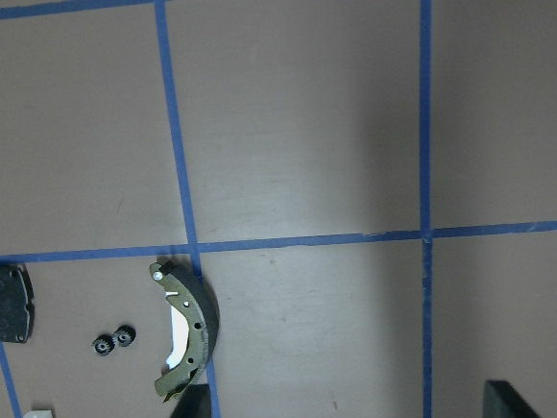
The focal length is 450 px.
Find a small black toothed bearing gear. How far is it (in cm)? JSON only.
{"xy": [125, 335], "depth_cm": 48.7}
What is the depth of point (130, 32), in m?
0.385
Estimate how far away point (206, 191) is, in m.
0.435
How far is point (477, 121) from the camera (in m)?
0.401
